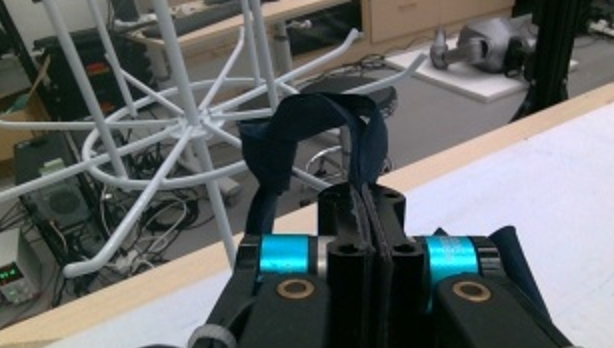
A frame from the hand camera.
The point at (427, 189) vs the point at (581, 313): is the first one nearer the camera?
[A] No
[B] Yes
A
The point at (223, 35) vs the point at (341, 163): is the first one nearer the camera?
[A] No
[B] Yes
B
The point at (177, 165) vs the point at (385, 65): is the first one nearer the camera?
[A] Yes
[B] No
A
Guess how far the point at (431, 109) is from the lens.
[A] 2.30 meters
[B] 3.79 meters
A
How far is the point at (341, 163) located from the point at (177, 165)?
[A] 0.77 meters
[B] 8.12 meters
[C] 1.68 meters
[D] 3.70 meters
A
